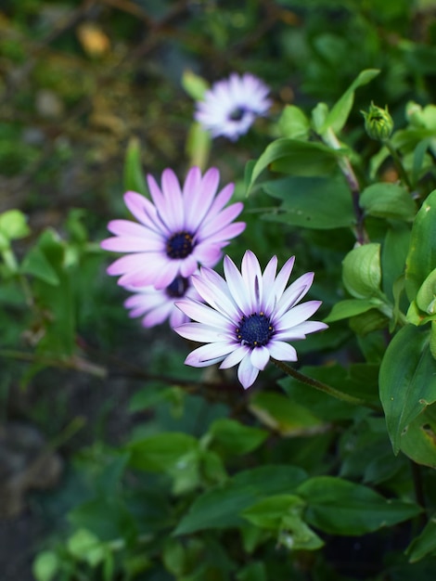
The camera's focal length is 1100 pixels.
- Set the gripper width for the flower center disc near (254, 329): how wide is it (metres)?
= 0.013
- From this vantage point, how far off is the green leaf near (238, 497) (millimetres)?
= 540
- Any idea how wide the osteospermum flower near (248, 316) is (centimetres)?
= 5.3
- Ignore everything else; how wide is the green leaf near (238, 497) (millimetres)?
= 22
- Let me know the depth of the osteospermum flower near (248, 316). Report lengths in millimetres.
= 428
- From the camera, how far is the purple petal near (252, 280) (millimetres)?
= 431
